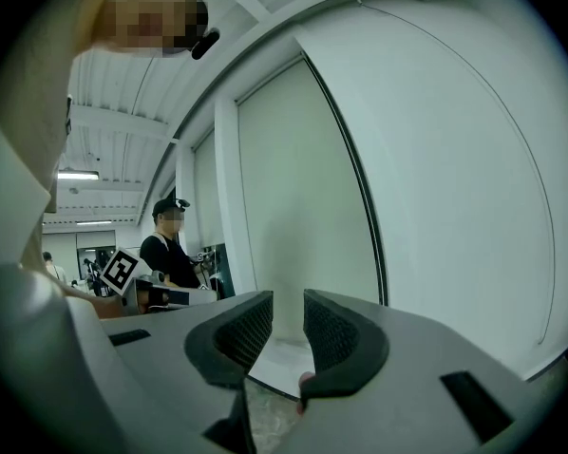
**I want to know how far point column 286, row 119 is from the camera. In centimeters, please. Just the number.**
88.1

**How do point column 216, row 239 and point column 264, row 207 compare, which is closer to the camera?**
point column 264, row 207

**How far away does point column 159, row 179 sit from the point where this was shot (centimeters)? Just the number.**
216.9

